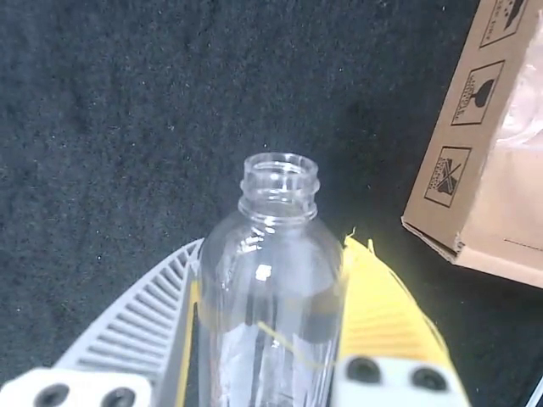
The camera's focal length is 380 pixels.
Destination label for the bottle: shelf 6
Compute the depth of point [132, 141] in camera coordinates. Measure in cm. ~17.0 centimetres
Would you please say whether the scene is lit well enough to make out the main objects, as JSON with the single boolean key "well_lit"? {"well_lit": true}
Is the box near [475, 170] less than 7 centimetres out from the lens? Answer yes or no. No
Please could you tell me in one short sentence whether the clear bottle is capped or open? The clear bottle is open, with no cap on it.
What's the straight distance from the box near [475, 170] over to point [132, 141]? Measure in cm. ~13.6 centimetres
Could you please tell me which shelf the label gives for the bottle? Shelf 6
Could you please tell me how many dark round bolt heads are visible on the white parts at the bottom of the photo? Four bolt heads
